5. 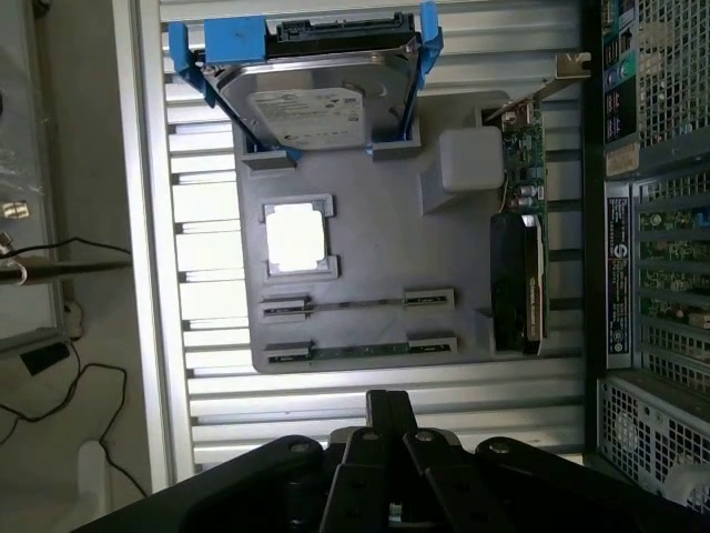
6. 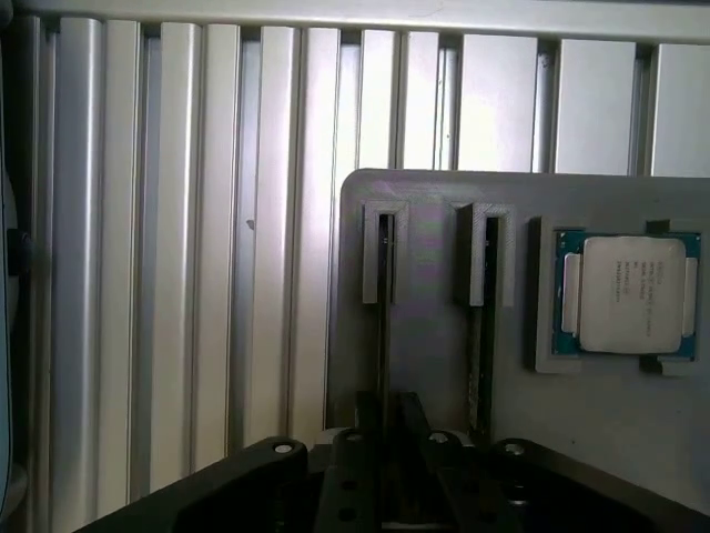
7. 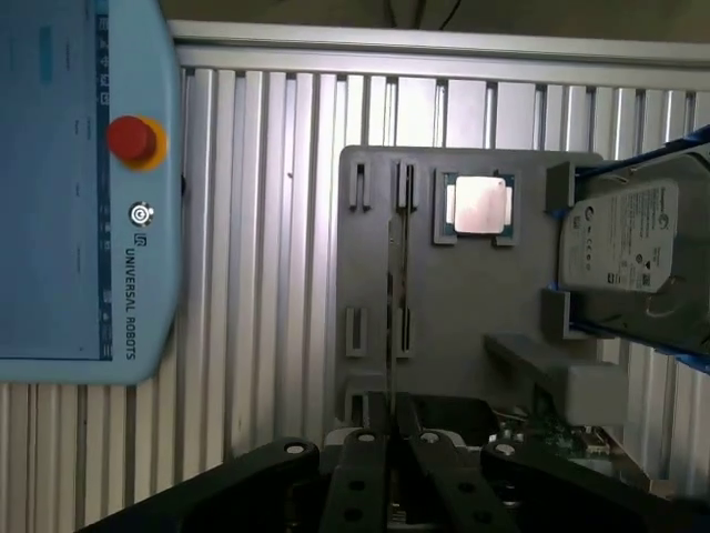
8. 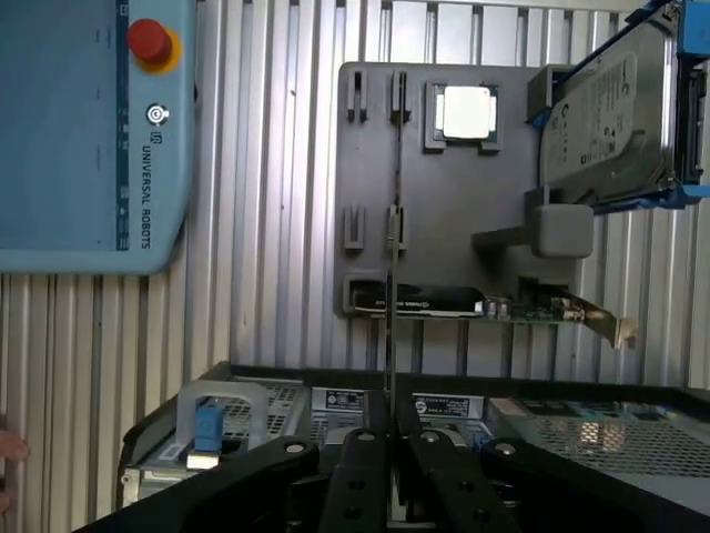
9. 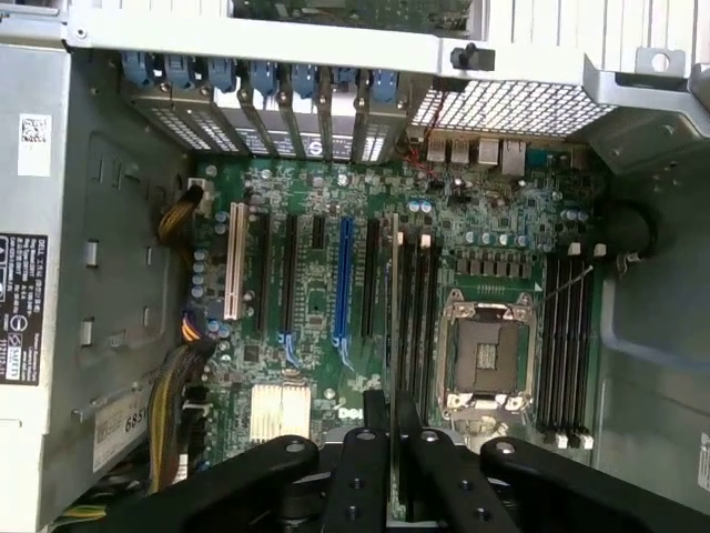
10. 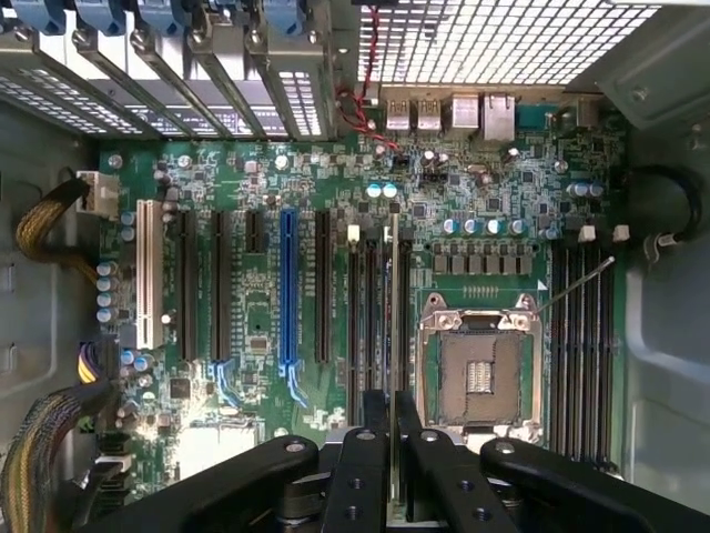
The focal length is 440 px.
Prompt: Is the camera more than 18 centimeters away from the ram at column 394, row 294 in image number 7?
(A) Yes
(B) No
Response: (A) Yes

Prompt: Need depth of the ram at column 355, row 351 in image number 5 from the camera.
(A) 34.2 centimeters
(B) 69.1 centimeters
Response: (A) 34.2 centimeters

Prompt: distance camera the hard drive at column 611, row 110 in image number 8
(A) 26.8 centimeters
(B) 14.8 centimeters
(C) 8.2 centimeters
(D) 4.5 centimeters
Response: (A) 26.8 centimeters

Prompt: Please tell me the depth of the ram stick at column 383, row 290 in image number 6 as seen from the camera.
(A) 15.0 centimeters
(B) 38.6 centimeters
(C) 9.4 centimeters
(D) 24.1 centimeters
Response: (A) 15.0 centimeters

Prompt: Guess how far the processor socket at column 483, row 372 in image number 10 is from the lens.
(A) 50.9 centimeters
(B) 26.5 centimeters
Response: (B) 26.5 centimeters

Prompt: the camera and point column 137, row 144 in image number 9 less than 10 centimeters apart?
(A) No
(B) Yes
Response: (A) No

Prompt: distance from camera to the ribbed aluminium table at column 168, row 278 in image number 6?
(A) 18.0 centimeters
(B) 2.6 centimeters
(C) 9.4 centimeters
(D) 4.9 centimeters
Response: (A) 18.0 centimeters

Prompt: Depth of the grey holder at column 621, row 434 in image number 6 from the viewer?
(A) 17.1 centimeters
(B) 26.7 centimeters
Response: (A) 17.1 centimeters

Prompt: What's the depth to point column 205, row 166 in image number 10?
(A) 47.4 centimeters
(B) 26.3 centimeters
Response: (B) 26.3 centimeters

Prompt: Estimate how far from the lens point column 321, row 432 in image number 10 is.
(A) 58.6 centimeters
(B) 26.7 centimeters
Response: (B) 26.7 centimeters

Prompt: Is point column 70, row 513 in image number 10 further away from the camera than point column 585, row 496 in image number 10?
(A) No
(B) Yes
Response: (B) Yes

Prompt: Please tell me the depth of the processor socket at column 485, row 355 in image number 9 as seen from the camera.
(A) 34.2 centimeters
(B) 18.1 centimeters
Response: (A) 34.2 centimeters

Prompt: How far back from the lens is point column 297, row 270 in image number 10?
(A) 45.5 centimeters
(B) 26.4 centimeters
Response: (B) 26.4 centimeters

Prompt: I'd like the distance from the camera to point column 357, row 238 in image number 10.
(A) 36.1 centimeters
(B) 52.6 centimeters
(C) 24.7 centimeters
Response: (C) 24.7 centimeters

